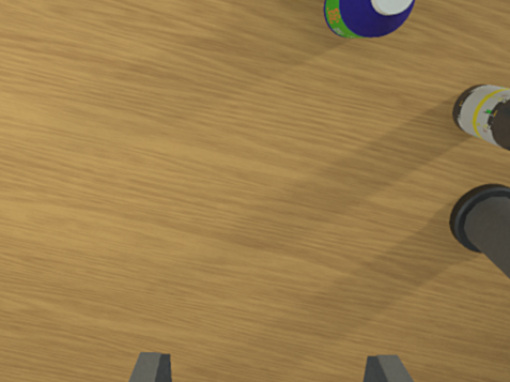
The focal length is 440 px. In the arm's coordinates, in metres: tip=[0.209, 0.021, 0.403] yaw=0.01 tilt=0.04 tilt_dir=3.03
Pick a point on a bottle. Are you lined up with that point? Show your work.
Bottle: at (368, 9)
Spot straight below the gripper: (256, 113)
Error right in the image ≈ 0.088 m
Error up in the image ≈ 0.105 m
Image right, in the arm's axes = (cos(yaw), sin(yaw)) = (cos(0.01), sin(0.01)) = (1.000, 0.010)
Image up, in the arm's axes = (-sin(yaw), cos(yaw)) = (-0.010, 1.000)
Move = error right × image right + error up × image up = 0.088 × (1.000, 0.010) + 0.105 × (-0.010, 1.000) = (0.087, 0.106) m
Target = tip + move = (0.209, 0.021) + (0.087, 0.106) = (0.296, 0.127) m
Length of the move = √(0.087² + 0.106²) = 0.137 m
Lined up (within 0.02 m)? 0.137 ≥ 0.02, so no
